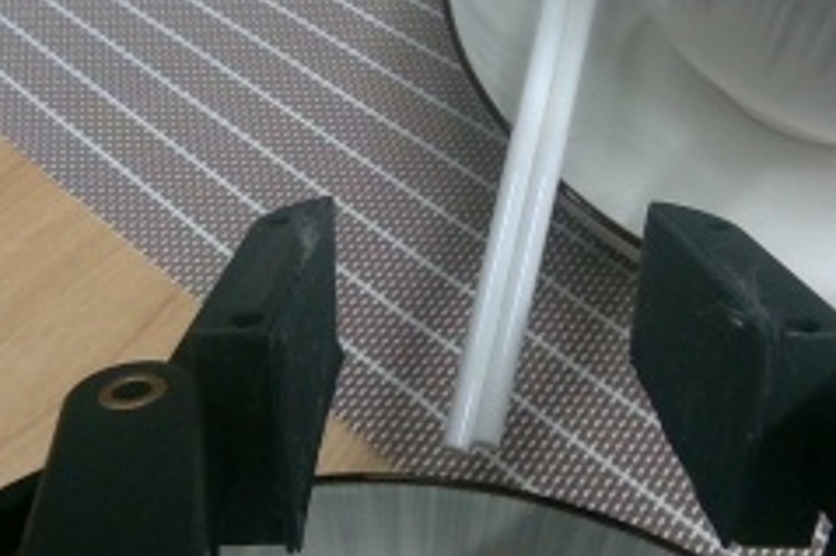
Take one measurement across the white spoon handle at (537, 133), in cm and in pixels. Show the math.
Real size ~ 1.0 cm
Edge pixels: (510, 128), (565, 139)
Apparent size = sqrt((565 - 510)**2 + (139 - 128)**2) = 56 px
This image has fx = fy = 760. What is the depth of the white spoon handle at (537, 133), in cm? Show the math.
Depth = focal length * real size / apparent size = 760 * 1.0 / 56 = 13.6 cm
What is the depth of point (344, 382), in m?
0.153
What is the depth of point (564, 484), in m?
0.142
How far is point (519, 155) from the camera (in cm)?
13.7
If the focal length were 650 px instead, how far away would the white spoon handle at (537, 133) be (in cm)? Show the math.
Depth = focal length * real size / apparent size = 650 * 1.0 / 56 = 11.6 cm
